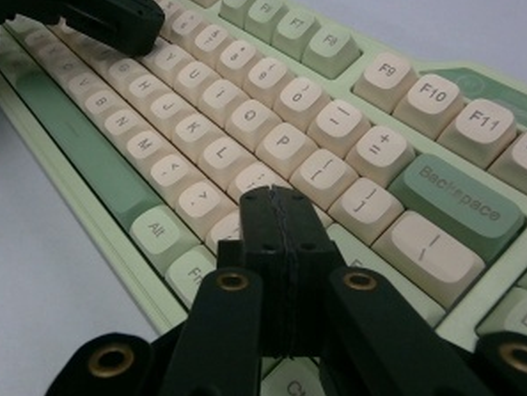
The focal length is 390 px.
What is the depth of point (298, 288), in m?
0.075
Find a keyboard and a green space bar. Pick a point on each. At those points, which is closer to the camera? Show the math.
Keyboard: at (449, 169), depth ≈ 12.1 cm
Green space bar: at (126, 196), depth ≈ 14.8 cm
Depths: 12.1 < 14.8
Answer: keyboard
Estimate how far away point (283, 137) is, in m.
0.145
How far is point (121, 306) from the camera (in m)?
0.155
